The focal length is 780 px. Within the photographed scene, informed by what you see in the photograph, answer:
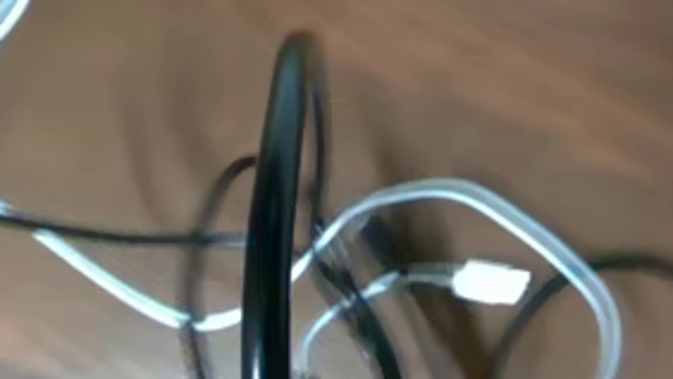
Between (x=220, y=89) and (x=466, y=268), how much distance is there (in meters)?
0.136

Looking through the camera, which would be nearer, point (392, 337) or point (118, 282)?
point (392, 337)

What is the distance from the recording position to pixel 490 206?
324 mm

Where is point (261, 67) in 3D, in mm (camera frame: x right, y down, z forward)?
(-35, -56, 354)

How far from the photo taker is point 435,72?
34.1 cm

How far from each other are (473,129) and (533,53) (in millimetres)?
41

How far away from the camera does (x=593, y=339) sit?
1.006ft

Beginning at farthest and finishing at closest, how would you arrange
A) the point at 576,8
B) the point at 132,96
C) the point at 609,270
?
the point at 132,96
the point at 576,8
the point at 609,270

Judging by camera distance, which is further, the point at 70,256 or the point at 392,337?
the point at 70,256

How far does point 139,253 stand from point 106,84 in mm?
86

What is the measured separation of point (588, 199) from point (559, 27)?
7.5 cm

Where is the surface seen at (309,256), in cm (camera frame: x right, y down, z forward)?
(-1.2, 2.8, 32.5)

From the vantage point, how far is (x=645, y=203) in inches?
12.40

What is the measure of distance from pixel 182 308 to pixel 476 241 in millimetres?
127

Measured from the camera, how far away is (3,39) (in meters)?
0.382

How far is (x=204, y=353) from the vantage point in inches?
12.89

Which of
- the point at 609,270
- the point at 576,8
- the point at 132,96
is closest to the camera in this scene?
the point at 609,270

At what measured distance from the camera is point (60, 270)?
0.347 m

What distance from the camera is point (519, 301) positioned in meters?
0.314

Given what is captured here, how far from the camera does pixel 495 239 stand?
12.61 inches

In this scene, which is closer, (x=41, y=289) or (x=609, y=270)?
(x=609, y=270)

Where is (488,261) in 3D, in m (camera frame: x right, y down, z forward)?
(0.060, 0.028, 0.319)

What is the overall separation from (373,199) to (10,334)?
0.177m
